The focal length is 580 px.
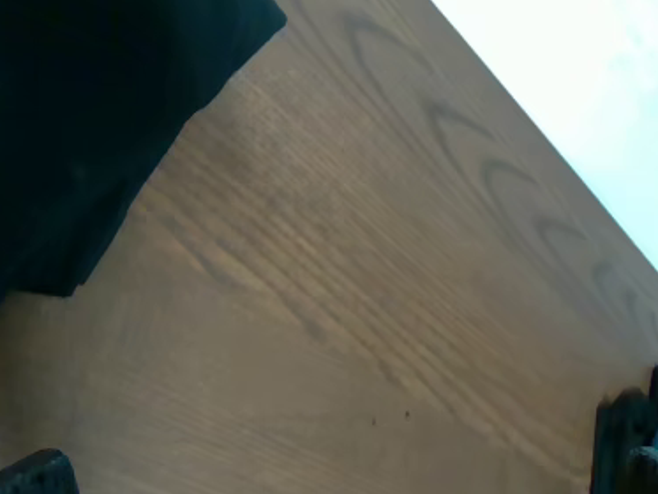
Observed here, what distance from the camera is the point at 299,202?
43.4cm

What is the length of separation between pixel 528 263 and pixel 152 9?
0.463m

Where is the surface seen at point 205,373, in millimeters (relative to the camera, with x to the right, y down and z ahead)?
(-80, 82, 371)

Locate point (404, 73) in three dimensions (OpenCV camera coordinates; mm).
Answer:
(69, -156, 522)

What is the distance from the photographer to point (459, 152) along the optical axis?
0.559 metres

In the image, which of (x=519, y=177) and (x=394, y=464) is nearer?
(x=394, y=464)

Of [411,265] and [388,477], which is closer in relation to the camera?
[388,477]

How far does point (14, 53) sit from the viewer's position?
0.830 ft

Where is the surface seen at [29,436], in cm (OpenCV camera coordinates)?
(-16.0, 10.1, 30.4)

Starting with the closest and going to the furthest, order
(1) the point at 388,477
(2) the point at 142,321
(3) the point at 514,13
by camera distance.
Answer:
(2) the point at 142,321 < (1) the point at 388,477 < (3) the point at 514,13

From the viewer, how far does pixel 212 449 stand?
1.202 feet

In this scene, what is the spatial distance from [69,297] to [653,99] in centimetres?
54.7

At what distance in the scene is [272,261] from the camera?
0.413 metres

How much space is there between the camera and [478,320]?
0.549m

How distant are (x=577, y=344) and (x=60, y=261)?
574 millimetres

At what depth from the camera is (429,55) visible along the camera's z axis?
0.545 m

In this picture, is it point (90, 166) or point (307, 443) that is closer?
point (90, 166)

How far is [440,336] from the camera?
0.512 meters

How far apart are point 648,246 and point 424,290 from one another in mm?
435

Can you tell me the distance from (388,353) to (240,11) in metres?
0.280

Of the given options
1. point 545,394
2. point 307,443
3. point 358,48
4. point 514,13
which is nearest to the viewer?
point 307,443

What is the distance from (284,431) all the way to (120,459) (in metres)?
0.115

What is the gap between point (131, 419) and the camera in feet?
1.108
